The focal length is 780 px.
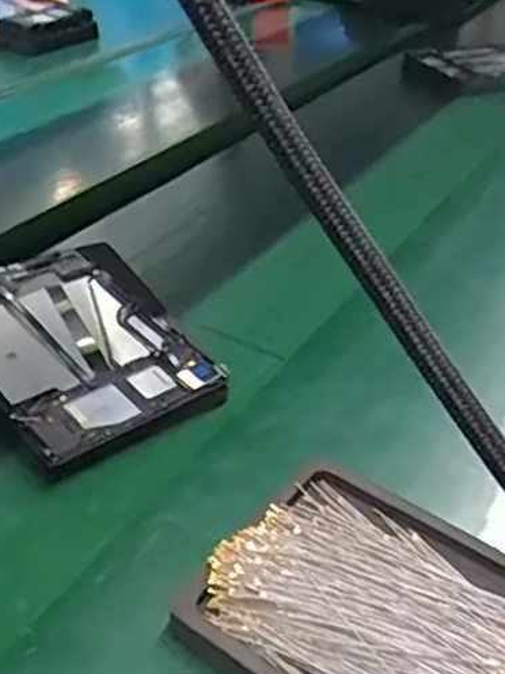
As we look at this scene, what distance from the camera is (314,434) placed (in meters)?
0.576

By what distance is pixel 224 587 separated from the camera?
0.446 meters

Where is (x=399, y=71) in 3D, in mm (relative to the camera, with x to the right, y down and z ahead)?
(262, -473, 1355)

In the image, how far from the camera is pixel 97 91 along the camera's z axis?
1566mm

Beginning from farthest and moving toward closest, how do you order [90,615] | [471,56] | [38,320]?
[471,56] > [38,320] > [90,615]

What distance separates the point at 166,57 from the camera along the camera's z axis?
2.071 meters

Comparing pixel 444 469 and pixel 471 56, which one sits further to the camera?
pixel 471 56

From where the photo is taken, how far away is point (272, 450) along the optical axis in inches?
22.15

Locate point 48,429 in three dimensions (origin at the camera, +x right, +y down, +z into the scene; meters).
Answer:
(-0.139, 0.063, 0.547)

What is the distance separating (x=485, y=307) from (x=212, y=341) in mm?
268

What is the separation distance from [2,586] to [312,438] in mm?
227

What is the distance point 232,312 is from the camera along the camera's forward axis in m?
0.754

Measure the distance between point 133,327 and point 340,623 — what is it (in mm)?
314

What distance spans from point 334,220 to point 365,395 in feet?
1.653

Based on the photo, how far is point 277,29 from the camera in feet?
5.450

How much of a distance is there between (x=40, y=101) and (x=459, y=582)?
1.397 metres

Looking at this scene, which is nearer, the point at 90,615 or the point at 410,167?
the point at 90,615

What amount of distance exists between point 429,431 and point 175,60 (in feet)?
5.712

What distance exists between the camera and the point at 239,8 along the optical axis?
164.0 cm

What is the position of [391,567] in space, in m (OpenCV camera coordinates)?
(0.084, 0.138, 0.462)

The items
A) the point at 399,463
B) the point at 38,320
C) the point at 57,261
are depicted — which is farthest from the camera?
the point at 57,261

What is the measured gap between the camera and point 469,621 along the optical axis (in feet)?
1.409

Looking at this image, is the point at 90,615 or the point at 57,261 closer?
the point at 90,615
